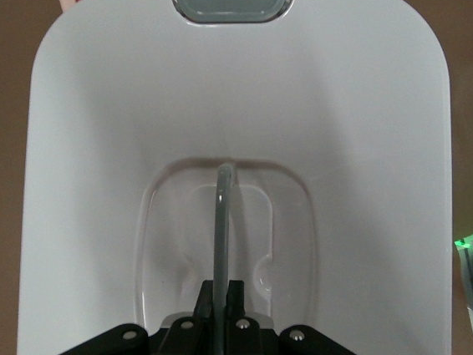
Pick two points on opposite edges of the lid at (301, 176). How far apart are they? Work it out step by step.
True size ≈ 22.0 cm
Opposite edges: (26, 175), (452, 178)
Size in pixels = √((452 − 26)² + (178 − 175)²) = 426 px
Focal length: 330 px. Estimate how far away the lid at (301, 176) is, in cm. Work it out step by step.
Depth = focal length × true size / size in pixels = 330 × 22.0 / 426 = 17.0 cm
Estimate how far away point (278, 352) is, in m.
0.108
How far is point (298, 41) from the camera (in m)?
0.167
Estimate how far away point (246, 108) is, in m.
0.176
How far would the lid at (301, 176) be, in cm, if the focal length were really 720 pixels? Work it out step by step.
Depth = focal length × true size / size in pixels = 720 × 22.0 / 426 = 37.2 cm
